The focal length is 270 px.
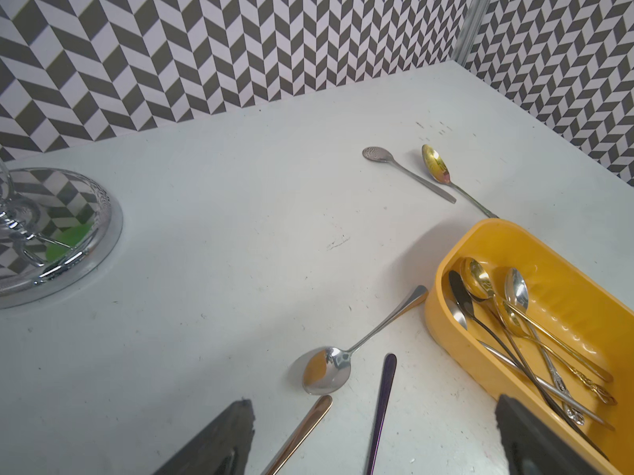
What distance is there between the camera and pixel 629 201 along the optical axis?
0.425 metres

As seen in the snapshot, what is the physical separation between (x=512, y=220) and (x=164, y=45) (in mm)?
534

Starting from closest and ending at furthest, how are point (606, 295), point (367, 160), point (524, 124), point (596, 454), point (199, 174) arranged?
point (596, 454)
point (606, 295)
point (199, 174)
point (367, 160)
point (524, 124)

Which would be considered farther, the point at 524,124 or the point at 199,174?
the point at 524,124

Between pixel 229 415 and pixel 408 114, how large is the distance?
57.0 cm

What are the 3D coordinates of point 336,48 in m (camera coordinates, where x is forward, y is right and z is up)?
(0.518, 0.042, 0.327)

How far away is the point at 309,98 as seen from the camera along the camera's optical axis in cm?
53.6

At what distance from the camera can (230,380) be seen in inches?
9.84

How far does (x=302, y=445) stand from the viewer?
0.218 metres

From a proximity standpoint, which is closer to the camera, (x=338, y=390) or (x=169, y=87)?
(x=338, y=390)

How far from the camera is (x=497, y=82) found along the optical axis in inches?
27.02

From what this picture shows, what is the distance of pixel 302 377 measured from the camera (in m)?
0.248

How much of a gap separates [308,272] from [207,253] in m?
0.116

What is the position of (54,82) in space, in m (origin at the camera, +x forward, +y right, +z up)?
(0.366, -0.285, 0.159)

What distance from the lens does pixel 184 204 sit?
369 millimetres

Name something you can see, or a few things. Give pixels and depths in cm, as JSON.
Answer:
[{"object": "white table", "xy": [226, 206], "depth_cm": 37.0}, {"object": "purple handle", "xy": [381, 412], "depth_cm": 22.9}, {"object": "rose-gold handle", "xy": [303, 431], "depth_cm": 22.4}, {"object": "small silver spoon", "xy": [407, 172], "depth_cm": 42.3}, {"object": "yellow storage box", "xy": [437, 329], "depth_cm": 24.5}, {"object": "gold spoon", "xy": [435, 164], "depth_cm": 41.3}]

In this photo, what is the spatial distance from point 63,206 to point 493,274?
1.591 feet

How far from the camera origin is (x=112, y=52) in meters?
0.373
